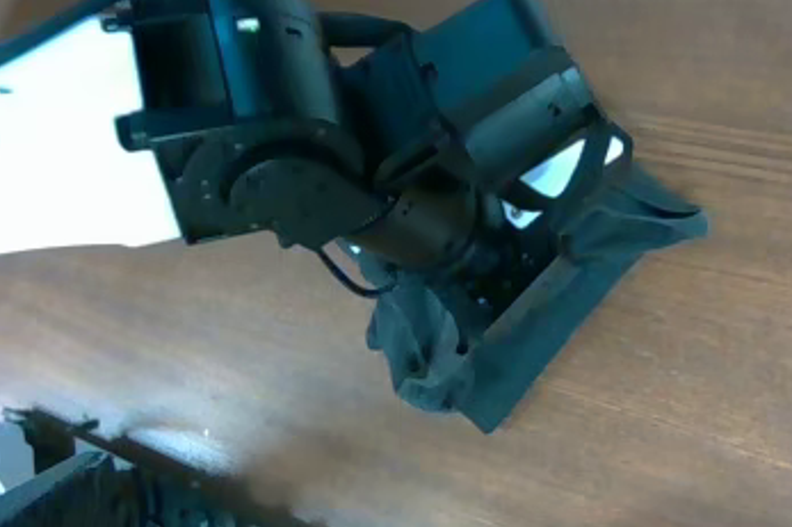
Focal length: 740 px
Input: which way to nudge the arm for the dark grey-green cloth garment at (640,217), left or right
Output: right
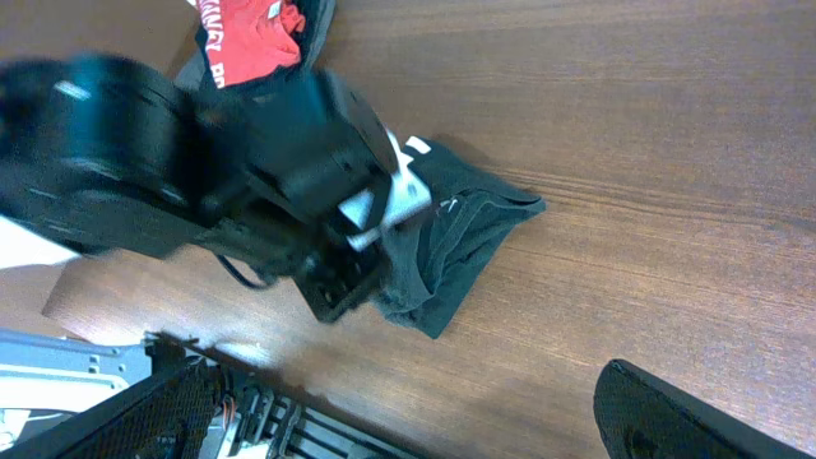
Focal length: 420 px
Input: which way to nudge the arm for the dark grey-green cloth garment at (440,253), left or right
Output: right
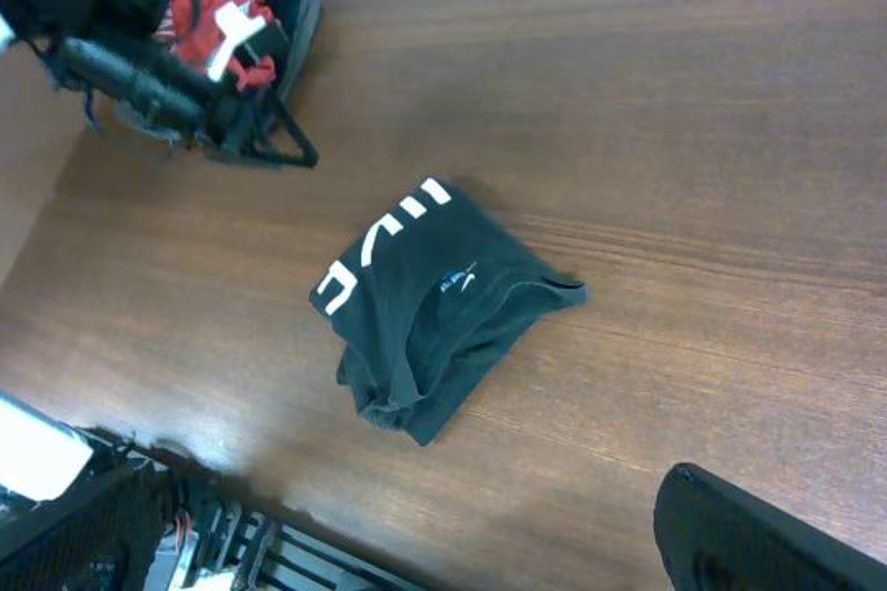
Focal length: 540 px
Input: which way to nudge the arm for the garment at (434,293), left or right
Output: right
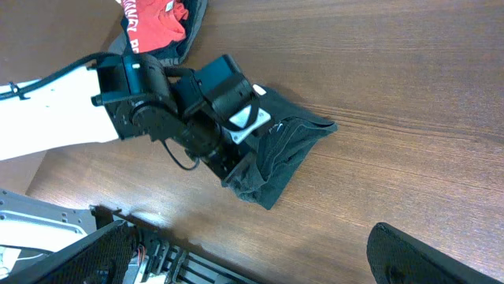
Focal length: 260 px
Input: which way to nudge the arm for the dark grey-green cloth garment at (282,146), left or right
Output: right
